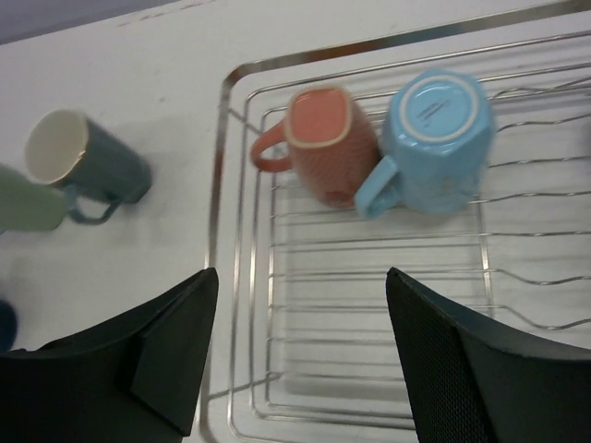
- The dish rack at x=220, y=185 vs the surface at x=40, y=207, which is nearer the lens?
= dish rack at x=220, y=185
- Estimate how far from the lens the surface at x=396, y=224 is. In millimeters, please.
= 354
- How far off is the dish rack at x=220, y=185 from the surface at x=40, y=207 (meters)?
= 0.289
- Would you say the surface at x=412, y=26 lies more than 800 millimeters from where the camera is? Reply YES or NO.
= NO
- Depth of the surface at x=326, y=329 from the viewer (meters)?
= 0.351
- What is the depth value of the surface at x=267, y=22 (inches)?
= 18.2
